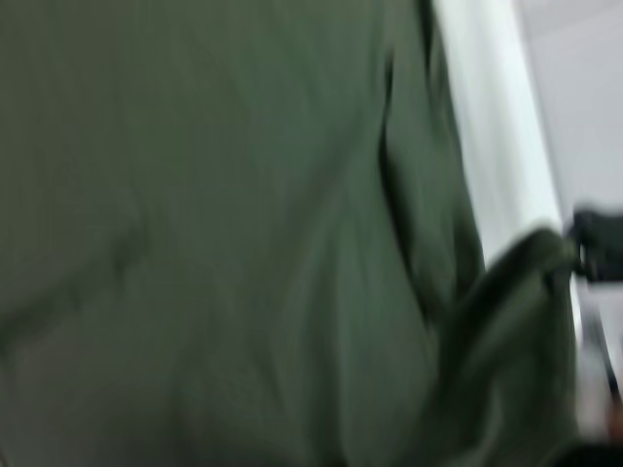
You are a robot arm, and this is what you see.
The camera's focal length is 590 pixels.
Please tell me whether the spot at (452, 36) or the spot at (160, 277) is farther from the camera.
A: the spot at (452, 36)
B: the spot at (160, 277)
A
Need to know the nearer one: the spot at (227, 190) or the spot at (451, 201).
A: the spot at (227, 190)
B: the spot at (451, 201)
A
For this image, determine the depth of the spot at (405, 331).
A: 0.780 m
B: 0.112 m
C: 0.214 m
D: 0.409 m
D
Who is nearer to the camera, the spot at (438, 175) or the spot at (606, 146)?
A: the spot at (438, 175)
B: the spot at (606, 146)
A
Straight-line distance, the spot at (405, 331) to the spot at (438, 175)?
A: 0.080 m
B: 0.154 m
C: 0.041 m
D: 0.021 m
B
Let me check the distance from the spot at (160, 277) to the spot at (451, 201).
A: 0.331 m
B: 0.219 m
A
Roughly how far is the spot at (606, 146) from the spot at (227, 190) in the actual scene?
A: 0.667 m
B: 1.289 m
A
